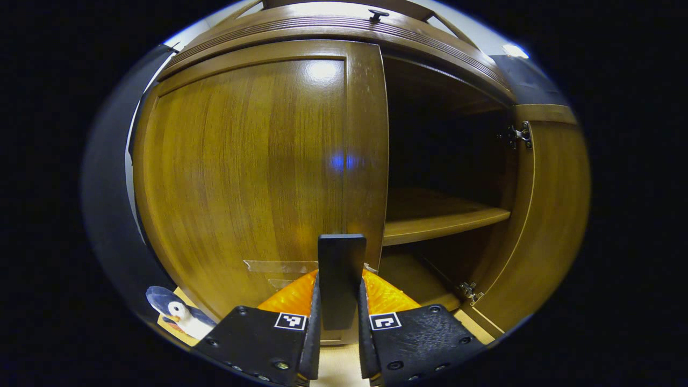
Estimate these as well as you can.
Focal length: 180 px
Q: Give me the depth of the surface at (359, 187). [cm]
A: 13.3
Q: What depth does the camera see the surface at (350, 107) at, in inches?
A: 4.6
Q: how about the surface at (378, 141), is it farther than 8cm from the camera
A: Yes.
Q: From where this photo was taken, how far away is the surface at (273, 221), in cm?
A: 13.3
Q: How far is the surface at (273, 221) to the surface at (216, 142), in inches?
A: 3.6
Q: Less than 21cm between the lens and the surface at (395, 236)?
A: Yes.
